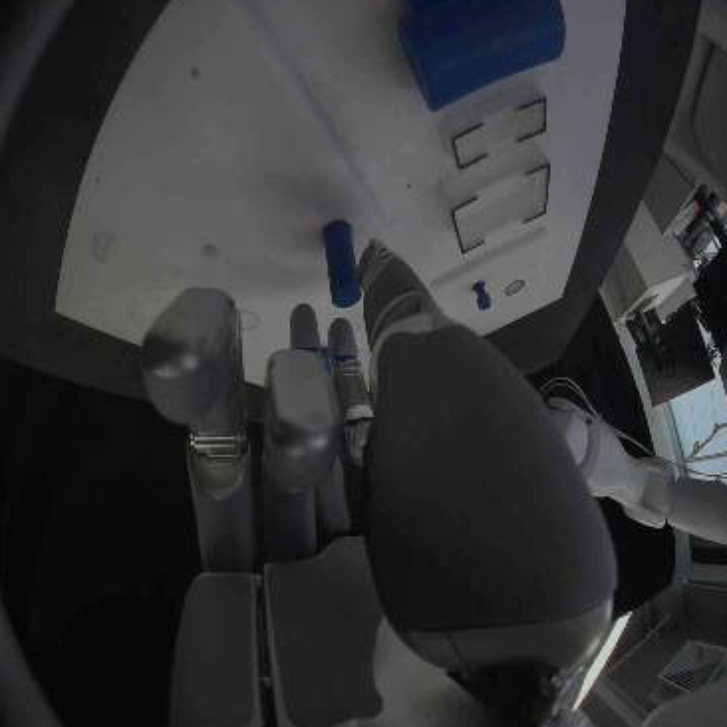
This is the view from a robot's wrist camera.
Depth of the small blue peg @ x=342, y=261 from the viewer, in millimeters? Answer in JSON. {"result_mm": 135}
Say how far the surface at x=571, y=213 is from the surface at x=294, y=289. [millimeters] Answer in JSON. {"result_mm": 234}
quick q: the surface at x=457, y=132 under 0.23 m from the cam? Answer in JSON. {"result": true}
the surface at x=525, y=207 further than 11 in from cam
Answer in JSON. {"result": false}
